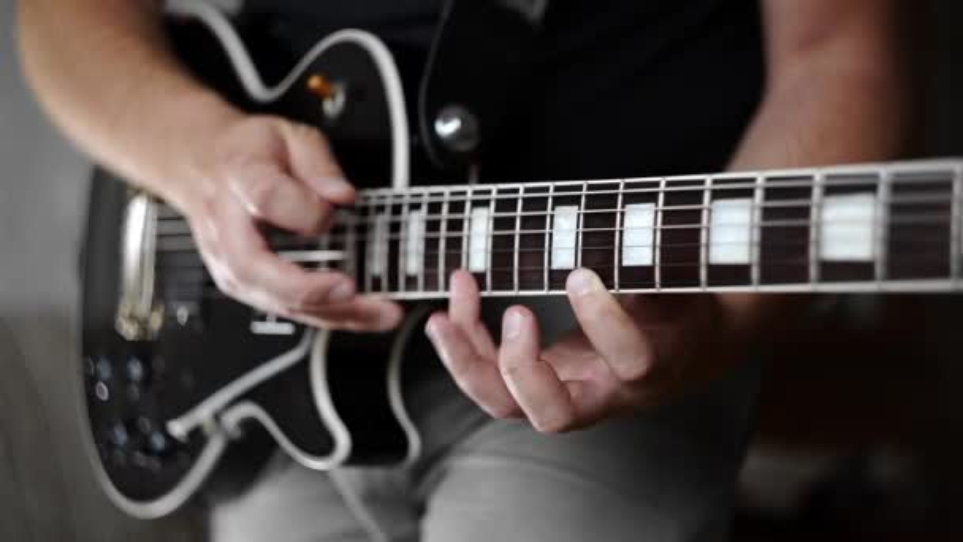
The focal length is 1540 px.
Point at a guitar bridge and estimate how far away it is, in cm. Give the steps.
Location: (138, 271)
Opposite edges: (137, 339), (140, 194)
Apparent span = sqrt((140 - 137)^2 + (339 - 194)^2) = 145 px
True span ≈ 8.9 cm
Depth = focal length * true span / apparent span = 1540 * 8.9 / 145 = 94.5 cm
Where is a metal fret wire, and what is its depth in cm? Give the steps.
Location: (957, 225)
Opposite edges: (957, 279), (959, 165)
Apparent span = sqrt((959 - 957)^2 + (279 - 165)^2) = 114 px
True span ≈ 4.2 cm
Depth = focal length * true span / apparent span = 1540 * 4.2 / 114 = 56.7 cm
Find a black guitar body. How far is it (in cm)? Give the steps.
Location: (230, 344)
Opposite edges: (178, 506), (330, 45)
Apparent span = sqrt((330 - 178)^2 + (506 - 45)^2) = 485 px
True span ≈ 28.3 cm
Depth = focal length * true span / apparent span = 1540 * 28.3 / 485 = 89.9 cm
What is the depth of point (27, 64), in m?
0.866
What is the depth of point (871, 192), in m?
0.584
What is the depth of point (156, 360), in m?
0.927
